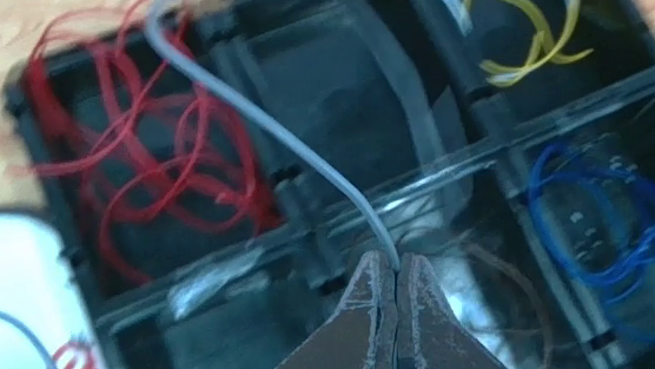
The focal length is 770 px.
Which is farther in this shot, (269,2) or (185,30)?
(269,2)

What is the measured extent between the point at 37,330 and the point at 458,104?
283 millimetres

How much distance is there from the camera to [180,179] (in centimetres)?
49.0

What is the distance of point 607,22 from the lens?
483mm

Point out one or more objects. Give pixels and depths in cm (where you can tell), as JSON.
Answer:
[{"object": "red cables", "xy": [141, 145]}, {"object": "blue coil", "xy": [628, 244], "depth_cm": 49.6}]

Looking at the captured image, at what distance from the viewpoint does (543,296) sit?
1.395 ft

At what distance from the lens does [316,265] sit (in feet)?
1.343

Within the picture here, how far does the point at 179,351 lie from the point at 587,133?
0.281m

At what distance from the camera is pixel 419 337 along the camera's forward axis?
9.9 centimetres

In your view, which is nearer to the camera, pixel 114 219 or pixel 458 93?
pixel 458 93

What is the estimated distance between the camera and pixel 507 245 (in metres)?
0.447

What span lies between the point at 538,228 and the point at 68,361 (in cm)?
28.4

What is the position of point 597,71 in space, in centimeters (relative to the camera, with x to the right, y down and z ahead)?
(18.7, -7.8, 51.0)

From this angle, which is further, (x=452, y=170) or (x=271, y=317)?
(x=271, y=317)

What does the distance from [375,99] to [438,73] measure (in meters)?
0.067

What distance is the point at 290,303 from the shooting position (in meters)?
0.482

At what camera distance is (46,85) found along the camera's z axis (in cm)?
47.1

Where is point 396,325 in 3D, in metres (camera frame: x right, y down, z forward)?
(0.010, 0.019, 0.104)
